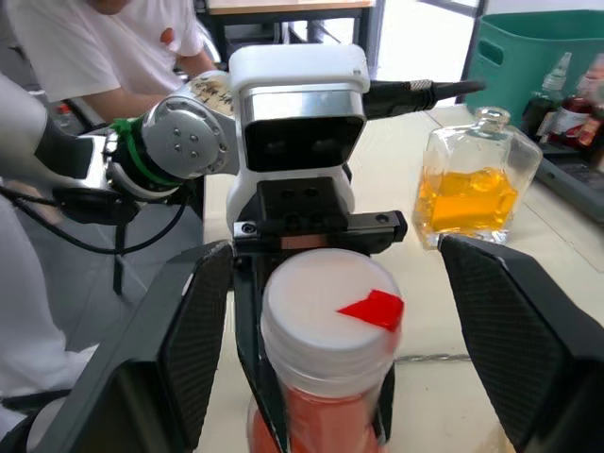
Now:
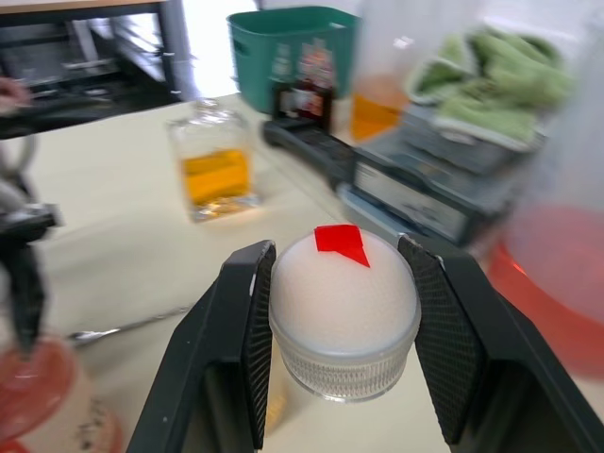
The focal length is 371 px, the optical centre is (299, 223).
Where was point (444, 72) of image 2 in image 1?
out of view
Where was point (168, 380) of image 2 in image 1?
on the gripper
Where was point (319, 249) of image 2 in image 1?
moved
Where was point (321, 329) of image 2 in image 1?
moved
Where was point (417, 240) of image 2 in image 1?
on the gripper
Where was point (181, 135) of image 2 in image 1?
[451, 147]
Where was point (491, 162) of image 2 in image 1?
out of view
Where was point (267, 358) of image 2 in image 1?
on the gripper
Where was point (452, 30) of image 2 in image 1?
out of view
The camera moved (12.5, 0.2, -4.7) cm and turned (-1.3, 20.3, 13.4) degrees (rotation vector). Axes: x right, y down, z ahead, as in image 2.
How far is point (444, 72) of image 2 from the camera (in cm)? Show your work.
Same point in image 1: out of view, so can't triangulate
Depth ≈ 40.6 cm
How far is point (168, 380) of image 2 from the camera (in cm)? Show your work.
Same point in image 1: it moves with the camera, so can't triangulate
Depth ≈ 5.8 cm
